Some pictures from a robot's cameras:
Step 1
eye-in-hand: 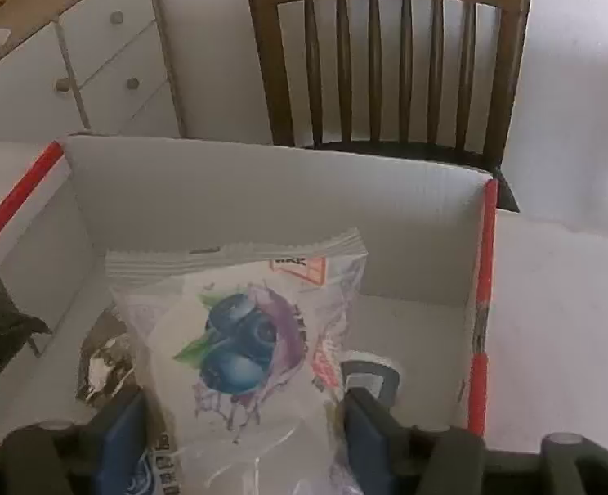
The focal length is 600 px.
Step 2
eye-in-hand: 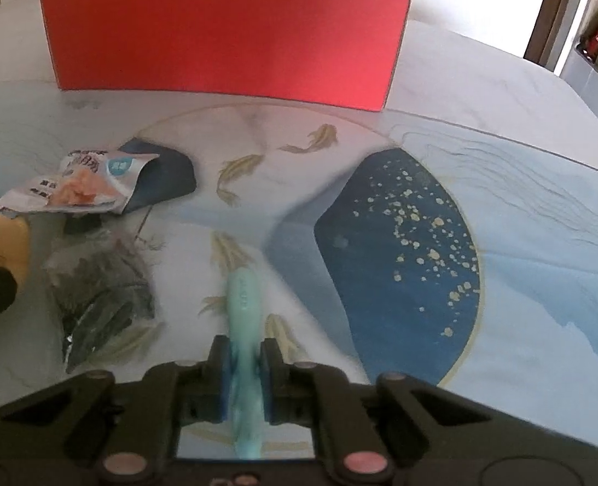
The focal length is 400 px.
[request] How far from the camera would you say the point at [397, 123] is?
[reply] Close to 316 mm.
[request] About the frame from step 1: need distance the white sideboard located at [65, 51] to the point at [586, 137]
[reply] Around 935 mm, point to point.
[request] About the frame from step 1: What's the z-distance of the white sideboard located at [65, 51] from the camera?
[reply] It's 868 mm away.
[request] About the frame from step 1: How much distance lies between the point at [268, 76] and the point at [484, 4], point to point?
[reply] Roughly 387 mm in a straight line.
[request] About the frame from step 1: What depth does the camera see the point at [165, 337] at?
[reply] Approximately 134 mm.
